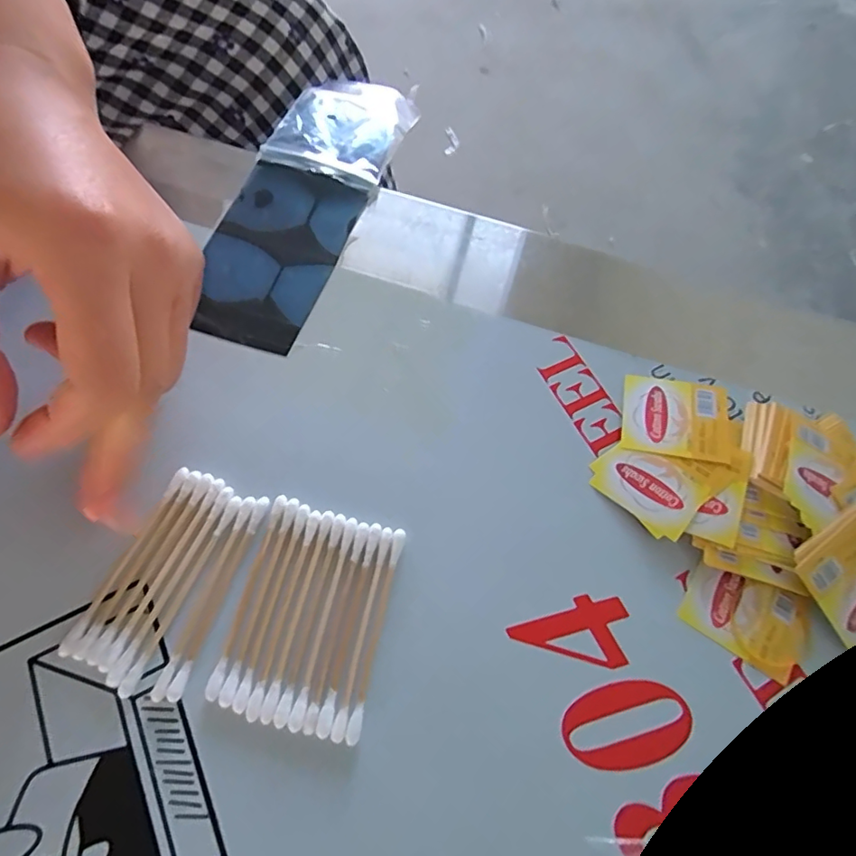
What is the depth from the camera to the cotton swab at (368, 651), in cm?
18.6
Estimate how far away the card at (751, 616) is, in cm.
20.1
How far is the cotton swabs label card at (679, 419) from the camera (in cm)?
23.1
